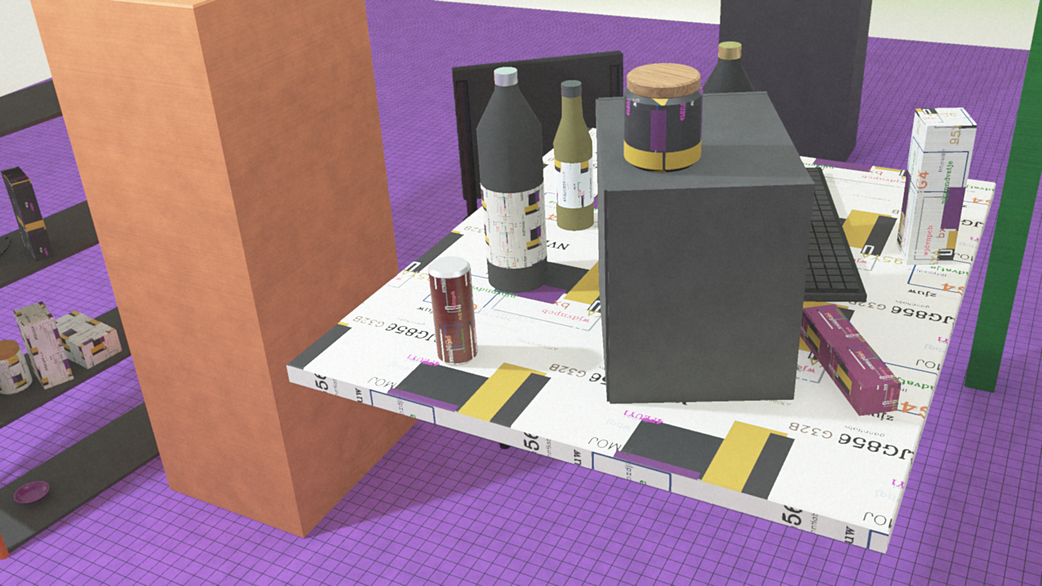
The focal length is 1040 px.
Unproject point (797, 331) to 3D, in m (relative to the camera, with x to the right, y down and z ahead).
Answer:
(0.313, 0.043, 1.172)

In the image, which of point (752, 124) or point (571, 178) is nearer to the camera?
point (752, 124)

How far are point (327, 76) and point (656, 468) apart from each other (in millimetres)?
1262

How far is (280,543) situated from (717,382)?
142.2 cm

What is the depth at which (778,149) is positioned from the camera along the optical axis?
1.17 meters

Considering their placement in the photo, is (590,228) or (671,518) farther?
(671,518)

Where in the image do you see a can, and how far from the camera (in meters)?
[453, 310], 1.275 meters

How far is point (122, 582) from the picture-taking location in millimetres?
2238

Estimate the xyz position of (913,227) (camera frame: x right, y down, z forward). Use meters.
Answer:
(0.551, -0.092, 1.454)

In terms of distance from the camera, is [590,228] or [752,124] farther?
[590,228]

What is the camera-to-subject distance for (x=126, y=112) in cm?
193.4

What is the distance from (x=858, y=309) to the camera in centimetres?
138.6

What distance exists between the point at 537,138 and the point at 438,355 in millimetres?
318

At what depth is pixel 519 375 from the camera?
1293mm

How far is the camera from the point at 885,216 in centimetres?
162.0

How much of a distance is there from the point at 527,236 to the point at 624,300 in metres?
0.31

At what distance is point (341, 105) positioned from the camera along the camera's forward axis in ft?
7.03

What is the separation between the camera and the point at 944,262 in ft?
4.85
